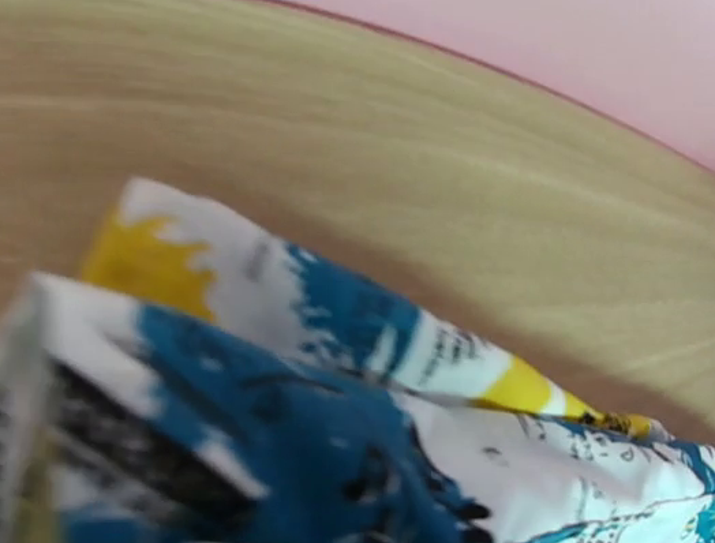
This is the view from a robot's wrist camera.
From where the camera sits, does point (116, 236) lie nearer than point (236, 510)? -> no
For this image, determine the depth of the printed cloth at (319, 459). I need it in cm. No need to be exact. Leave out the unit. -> 8
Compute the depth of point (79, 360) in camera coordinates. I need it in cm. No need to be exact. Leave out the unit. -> 7
